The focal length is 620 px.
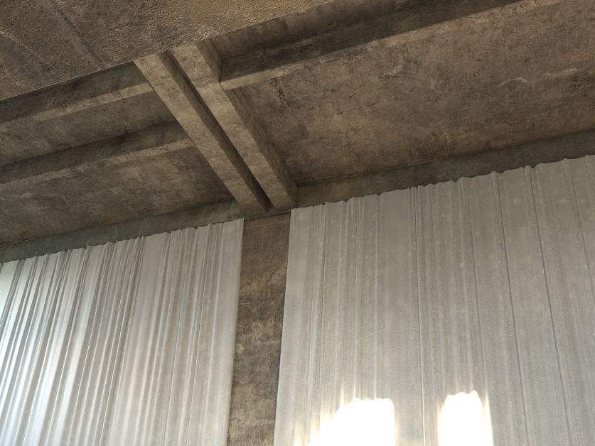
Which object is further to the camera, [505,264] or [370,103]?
[370,103]

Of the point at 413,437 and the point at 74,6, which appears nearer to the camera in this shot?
the point at 74,6

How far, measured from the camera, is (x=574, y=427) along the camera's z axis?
8.84 metres

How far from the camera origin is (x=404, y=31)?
963cm

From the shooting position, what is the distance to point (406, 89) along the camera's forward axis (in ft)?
36.9

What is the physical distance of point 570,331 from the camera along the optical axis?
9745 mm

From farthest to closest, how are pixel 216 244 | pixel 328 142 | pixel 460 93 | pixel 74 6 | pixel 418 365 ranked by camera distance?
1. pixel 216 244
2. pixel 328 142
3. pixel 460 93
4. pixel 418 365
5. pixel 74 6

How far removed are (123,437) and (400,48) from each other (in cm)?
855

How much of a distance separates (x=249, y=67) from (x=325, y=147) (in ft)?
8.72

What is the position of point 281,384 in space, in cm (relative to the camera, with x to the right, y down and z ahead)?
(-28, 289, 1095)

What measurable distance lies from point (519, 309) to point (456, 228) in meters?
2.01

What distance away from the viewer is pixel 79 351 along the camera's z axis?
13054 millimetres

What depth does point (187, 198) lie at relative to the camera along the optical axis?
14.2 metres

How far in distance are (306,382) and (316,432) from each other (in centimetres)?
97

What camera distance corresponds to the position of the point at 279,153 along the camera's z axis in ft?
41.9

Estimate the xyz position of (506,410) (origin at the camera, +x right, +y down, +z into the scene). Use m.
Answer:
(3.22, 2.87, 9.39)

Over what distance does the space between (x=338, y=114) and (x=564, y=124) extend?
161 inches

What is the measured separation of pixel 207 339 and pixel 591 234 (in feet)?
23.5

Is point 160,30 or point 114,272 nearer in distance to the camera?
point 160,30

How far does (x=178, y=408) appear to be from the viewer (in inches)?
452

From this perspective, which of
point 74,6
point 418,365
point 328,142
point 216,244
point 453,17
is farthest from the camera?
point 216,244

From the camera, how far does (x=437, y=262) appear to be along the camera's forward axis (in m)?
11.2

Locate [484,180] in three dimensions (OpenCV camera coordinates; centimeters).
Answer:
(347, -77, 1187)
